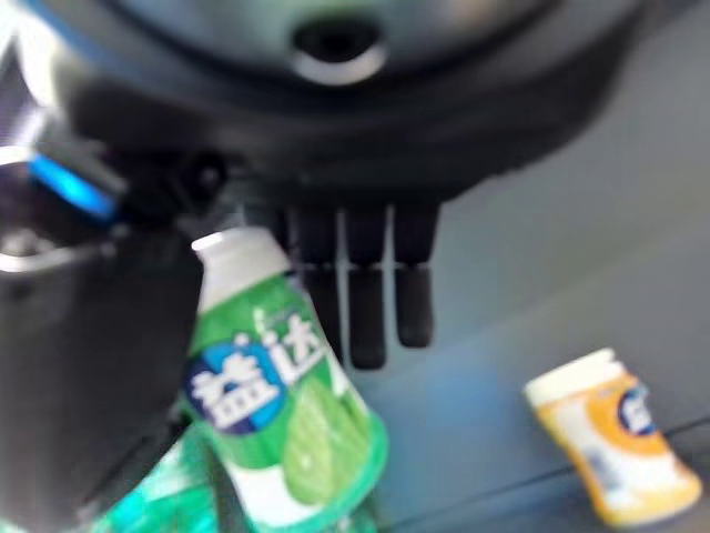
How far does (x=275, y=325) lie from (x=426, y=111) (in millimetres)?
54

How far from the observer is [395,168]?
0.065 meters

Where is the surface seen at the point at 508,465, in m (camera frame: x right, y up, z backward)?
(0.141, -0.171, -0.303)

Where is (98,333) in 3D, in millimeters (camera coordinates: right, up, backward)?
(-47, -10, -61)

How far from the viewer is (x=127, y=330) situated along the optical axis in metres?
0.064

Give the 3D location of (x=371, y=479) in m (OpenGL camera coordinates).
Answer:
(0.005, -0.053, -0.088)

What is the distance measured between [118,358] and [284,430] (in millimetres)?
39

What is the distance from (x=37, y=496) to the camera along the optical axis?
0.210 feet

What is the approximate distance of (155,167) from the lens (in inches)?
2.35

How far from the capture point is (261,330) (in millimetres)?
76

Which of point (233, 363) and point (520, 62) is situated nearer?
point (520, 62)

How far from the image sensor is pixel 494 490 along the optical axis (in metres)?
0.309

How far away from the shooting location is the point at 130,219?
64 mm

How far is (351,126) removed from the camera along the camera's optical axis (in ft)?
0.165

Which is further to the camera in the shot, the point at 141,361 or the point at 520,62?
the point at 141,361

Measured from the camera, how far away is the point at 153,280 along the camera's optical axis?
0.213ft

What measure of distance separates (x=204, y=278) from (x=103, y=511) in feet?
0.193

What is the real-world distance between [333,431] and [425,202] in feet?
0.211

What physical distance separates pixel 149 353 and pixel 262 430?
3.1 cm

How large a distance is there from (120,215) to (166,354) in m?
0.029
